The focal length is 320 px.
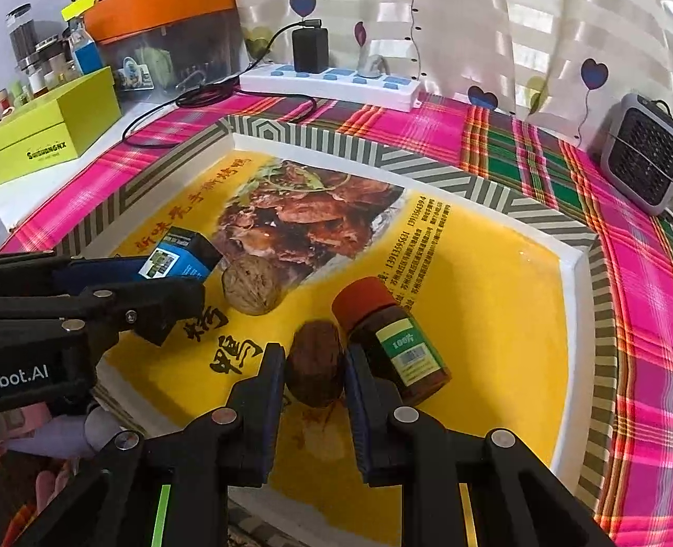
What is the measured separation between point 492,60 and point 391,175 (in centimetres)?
28.7

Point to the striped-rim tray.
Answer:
(596, 289)

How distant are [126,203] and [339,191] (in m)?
0.16

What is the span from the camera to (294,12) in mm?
394

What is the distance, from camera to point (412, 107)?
1.200ft

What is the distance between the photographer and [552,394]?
0.447 ft

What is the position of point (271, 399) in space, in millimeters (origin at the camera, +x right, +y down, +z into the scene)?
(-18, 36, 86)

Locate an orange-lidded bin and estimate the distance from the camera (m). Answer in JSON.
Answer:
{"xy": [161, 22], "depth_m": 0.301}

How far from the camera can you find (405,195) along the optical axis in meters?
0.23

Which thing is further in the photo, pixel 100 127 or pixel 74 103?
pixel 100 127

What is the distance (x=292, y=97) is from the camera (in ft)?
1.27

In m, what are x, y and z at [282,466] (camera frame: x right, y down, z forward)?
(-0.021, 0.081, 0.117)

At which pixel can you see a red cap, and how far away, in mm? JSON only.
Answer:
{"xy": [362, 301], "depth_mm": 134}

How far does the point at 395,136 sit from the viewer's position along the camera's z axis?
309 millimetres

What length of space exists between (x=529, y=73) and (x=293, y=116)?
0.33m

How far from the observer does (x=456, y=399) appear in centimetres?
13.6

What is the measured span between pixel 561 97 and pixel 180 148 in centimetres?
46.4

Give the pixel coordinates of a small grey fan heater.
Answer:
[646,153]

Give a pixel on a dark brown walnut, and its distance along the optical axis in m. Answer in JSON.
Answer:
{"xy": [316, 365], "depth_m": 0.112}

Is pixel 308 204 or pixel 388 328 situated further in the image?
pixel 308 204

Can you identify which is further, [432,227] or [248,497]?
[432,227]

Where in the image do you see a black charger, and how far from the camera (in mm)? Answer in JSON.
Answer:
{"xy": [310, 49], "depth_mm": 358}

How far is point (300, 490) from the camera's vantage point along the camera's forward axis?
11.0cm
